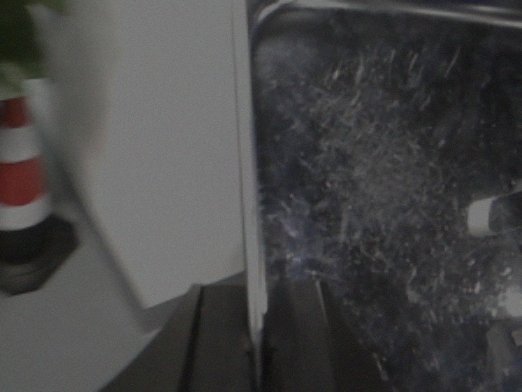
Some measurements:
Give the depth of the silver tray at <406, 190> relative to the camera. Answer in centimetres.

Around 18.6 centimetres.

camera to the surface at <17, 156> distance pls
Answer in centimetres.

Around 132.3 centimetres.

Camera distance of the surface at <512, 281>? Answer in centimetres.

Around 19.5 centimetres.

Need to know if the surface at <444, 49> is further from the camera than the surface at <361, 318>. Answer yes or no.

Yes.

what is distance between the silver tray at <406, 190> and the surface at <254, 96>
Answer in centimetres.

Around 6.5 centimetres.

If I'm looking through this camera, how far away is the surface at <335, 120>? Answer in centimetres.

Around 18.4 centimetres.

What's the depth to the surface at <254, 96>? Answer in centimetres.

Around 18.1 centimetres.

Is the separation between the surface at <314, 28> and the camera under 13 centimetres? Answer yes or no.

No.

